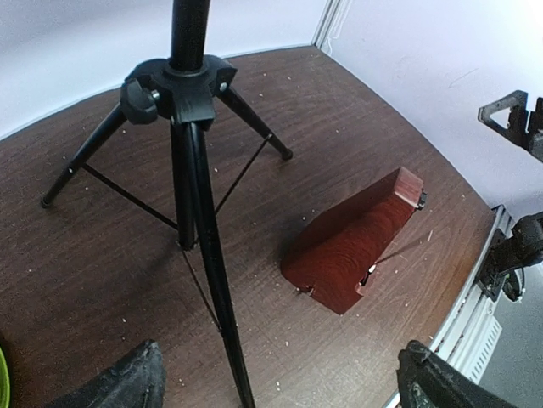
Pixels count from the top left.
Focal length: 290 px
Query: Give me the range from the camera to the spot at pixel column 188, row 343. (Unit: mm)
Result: 291 mm
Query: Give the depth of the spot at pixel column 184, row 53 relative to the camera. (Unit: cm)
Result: 12.8 cm
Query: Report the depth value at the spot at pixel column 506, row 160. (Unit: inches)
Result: 21.7 in
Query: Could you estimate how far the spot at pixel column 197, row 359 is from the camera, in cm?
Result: 28.5 cm
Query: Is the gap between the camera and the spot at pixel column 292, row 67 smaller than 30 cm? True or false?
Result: false
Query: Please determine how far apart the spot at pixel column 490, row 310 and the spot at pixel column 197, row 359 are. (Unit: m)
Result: 0.508 m
